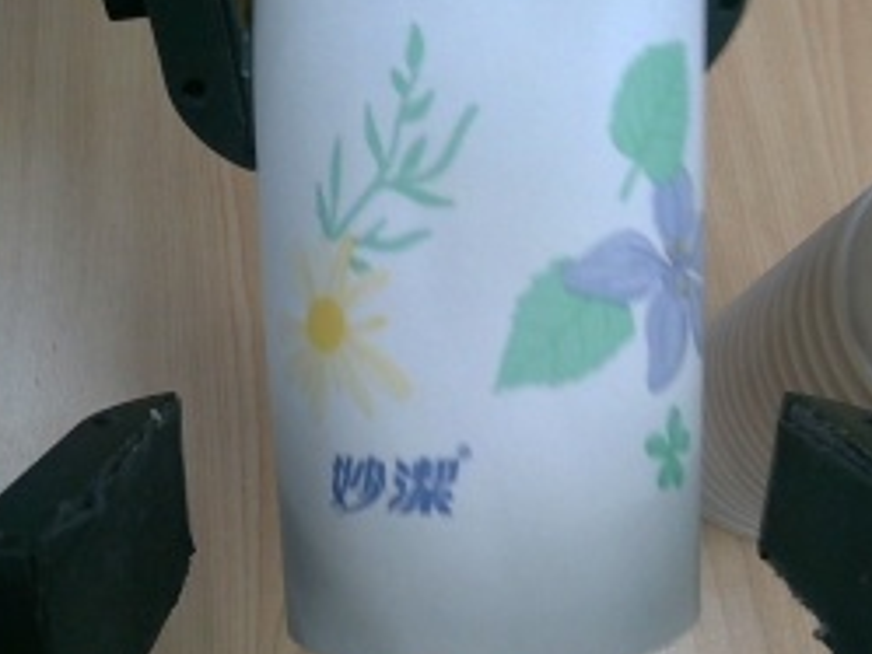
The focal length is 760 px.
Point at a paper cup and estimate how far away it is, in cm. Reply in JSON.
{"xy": [485, 138], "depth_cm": 6.3}
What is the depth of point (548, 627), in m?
0.079
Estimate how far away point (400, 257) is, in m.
0.076
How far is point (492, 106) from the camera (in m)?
0.063
